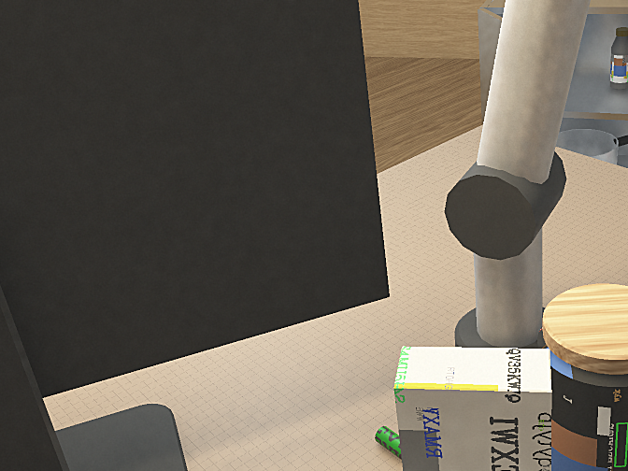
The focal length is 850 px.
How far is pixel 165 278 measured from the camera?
1.967 ft

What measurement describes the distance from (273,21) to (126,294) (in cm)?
21.3

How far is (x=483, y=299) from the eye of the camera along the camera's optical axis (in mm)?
695

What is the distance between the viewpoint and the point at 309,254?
0.626 meters

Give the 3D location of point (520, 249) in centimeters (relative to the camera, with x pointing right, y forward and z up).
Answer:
(15.6, 63.4, -1.0)

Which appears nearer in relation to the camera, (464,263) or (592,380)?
(592,380)

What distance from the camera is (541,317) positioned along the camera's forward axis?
0.704m

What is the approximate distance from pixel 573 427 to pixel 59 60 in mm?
392

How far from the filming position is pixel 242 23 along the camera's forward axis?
1.761 feet

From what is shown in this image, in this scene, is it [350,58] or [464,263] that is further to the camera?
[464,263]

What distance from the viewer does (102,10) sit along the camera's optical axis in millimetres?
509

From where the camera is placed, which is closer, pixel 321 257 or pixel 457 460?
pixel 457 460

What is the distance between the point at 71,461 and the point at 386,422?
25.7cm

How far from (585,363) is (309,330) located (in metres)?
0.358

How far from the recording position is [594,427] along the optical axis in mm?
525

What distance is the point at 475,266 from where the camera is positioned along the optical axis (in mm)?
694

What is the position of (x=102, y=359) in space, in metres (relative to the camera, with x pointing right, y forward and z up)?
(-0.151, 0.613, -0.089)

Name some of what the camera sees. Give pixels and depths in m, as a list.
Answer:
- jar (611, 378): 0.507 m
